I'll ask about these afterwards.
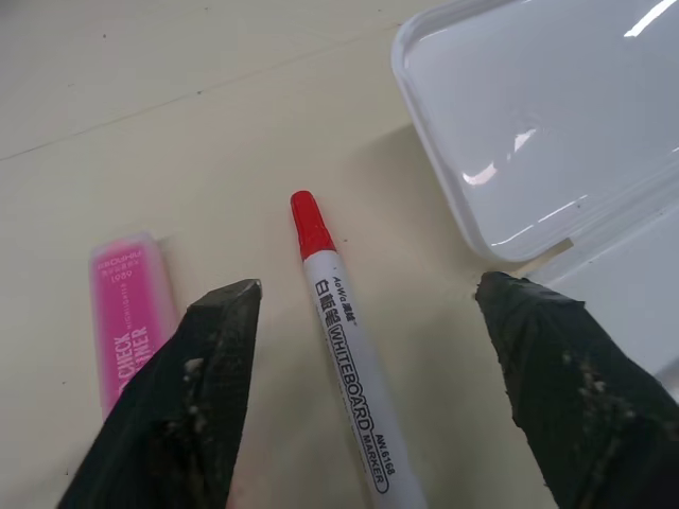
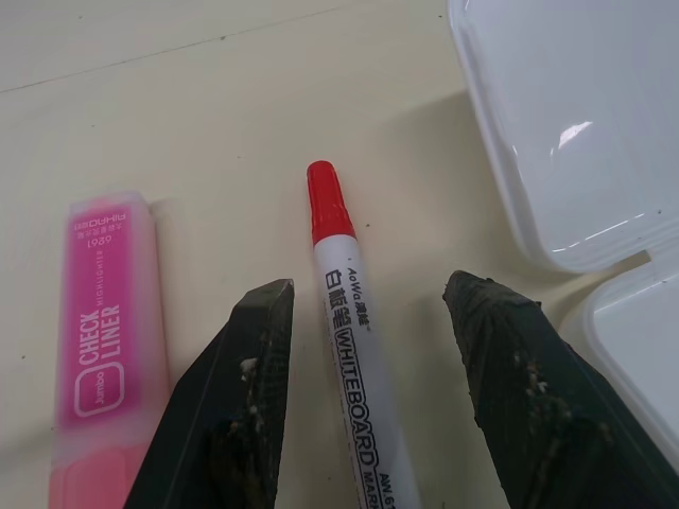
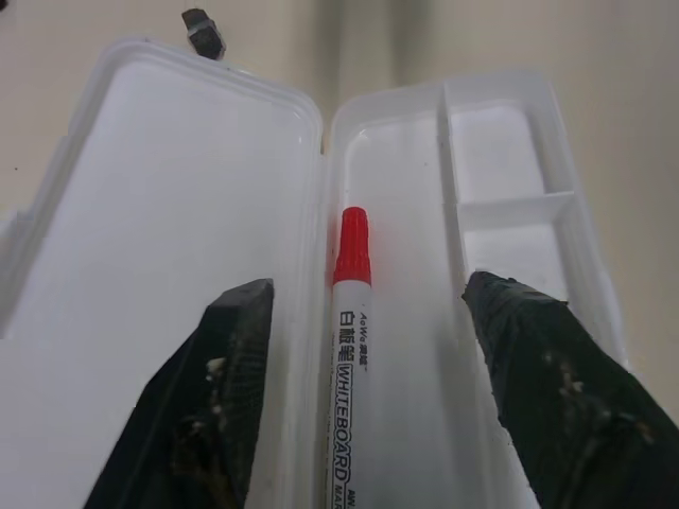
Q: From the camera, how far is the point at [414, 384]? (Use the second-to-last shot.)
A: Roughly 4.4 in.
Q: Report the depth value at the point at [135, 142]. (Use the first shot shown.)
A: Roughly 8.0 in.
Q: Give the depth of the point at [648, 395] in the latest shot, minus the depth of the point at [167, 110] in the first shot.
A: -6.1 in.
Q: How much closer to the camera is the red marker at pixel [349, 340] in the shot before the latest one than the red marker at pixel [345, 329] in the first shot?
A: 1.0 in.
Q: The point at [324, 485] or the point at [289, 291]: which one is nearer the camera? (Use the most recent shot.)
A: The point at [324, 485].
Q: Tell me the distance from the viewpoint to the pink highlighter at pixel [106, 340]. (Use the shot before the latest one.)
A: Roughly 4.2 in.
